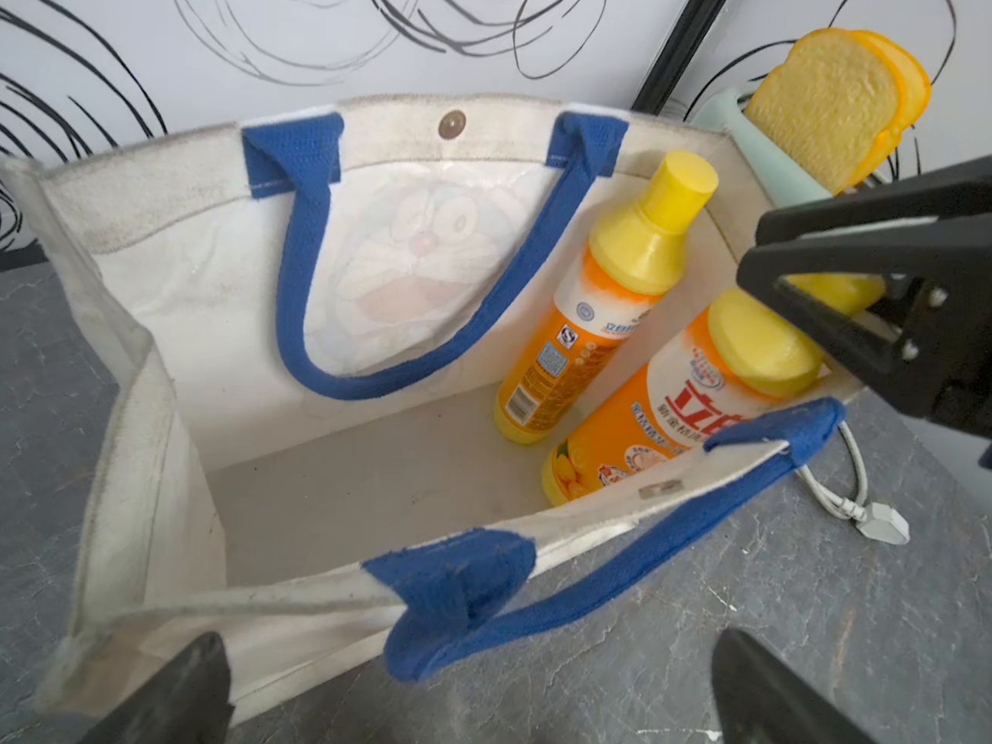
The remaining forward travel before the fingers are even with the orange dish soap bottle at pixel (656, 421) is seventeen centimetres.
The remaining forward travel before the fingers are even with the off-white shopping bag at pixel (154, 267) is twelve centimetres.
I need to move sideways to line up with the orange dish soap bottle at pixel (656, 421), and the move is ten centimetres right.
